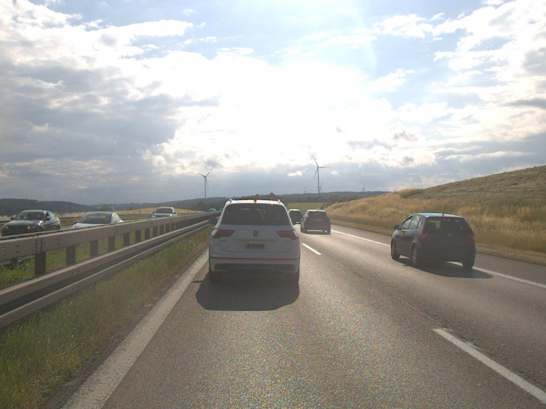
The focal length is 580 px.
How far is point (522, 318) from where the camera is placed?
840cm

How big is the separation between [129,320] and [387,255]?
12863 millimetres

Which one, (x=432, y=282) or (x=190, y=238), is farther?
(x=190, y=238)

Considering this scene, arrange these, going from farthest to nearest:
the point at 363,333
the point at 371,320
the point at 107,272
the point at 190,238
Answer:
the point at 190,238 → the point at 107,272 → the point at 371,320 → the point at 363,333

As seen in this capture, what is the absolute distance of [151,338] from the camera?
6.87m

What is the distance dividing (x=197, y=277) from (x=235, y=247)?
2.18 meters

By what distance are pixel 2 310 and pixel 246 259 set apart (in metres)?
5.94

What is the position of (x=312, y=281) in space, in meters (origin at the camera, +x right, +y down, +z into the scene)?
(0.84, 1.53, 12.22)

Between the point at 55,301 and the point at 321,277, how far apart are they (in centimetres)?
739

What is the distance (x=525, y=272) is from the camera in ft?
49.5

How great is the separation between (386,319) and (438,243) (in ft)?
25.5

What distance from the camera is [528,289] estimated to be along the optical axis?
462 inches

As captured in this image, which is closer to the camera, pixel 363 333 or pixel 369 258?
pixel 363 333

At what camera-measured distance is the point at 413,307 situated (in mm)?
9118

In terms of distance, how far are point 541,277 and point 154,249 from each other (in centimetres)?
923

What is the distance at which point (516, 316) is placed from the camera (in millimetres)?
8627

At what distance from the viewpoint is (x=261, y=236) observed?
36.1 feet

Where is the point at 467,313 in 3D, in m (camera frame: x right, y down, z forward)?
(2.88, 1.55, 8.72)

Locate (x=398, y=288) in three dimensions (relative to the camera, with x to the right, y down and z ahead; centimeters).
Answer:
(242, 155, 1133)

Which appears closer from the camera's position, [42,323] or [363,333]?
[42,323]

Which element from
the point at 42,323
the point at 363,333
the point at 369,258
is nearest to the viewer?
the point at 42,323

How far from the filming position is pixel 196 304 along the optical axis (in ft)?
29.8

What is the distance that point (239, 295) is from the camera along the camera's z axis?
1021 centimetres
